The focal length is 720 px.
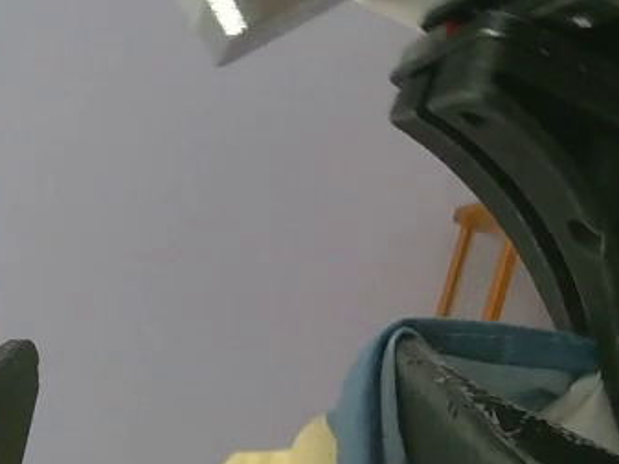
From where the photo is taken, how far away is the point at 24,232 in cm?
61.6

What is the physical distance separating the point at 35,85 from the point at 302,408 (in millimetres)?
385

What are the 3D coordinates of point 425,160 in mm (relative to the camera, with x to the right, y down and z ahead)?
(117, -73, 749)

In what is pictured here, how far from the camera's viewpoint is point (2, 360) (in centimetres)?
12.6

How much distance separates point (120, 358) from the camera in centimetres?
63.1

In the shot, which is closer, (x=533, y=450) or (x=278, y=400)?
(x=533, y=450)

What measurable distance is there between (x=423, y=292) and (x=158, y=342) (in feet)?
0.876

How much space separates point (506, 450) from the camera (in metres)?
0.090

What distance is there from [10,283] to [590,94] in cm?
57.0

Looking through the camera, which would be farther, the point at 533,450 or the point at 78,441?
the point at 78,441

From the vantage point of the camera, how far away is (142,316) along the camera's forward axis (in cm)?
64.2

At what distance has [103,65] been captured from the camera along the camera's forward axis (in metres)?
0.644

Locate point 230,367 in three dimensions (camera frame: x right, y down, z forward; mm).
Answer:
(-74, 126, 660)

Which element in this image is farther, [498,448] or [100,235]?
[100,235]

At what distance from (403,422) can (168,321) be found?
0.538m

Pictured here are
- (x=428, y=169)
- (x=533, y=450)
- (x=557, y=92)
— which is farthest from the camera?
(x=428, y=169)

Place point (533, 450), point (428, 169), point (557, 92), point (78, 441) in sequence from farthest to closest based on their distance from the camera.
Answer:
point (428, 169) → point (78, 441) → point (557, 92) → point (533, 450)

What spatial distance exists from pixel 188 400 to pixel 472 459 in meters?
0.576

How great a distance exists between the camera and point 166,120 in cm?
66.9

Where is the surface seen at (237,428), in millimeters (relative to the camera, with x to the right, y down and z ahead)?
(-67, 181, 654)

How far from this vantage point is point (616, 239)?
0.151 m

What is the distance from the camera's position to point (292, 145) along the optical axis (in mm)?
707

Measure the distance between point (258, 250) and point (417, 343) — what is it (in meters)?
0.546
